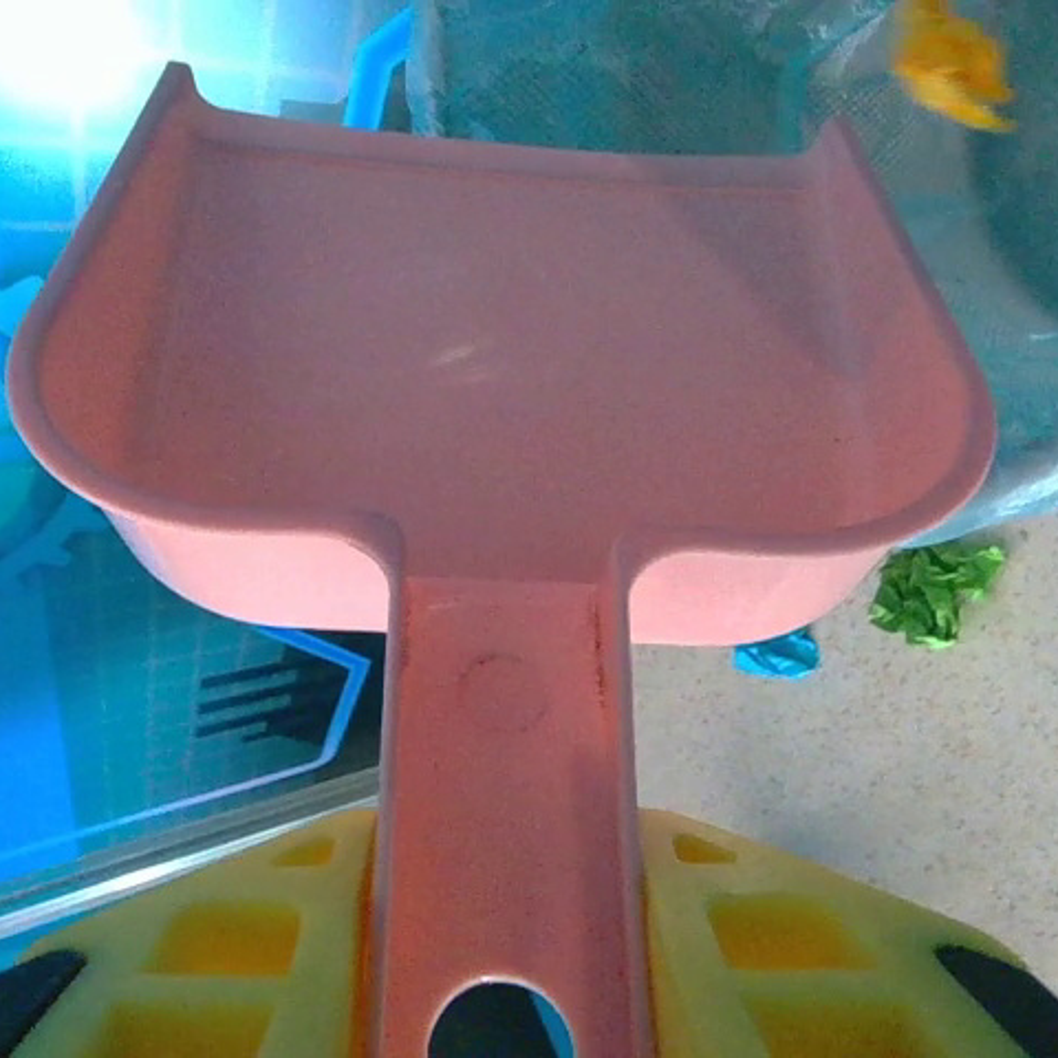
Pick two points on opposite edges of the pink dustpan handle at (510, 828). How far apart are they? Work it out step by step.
Actual span ~ 4.2 cm
Endpoints: (510, 585), (510, 979)
Span in the image = 979 - 585 = 394 px
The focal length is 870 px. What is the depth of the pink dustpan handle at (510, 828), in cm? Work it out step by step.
Distance = focal length * actual span / span in the image = 870 * 4.2 / 394 = 9.3 cm
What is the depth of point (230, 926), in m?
0.072
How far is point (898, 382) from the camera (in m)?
0.140
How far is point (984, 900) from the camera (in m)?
0.455
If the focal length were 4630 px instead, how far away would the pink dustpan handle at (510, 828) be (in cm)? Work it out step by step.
Distance = focal length * actual span / span in the image = 4630 * 4.2 / 394 = 49.4 cm
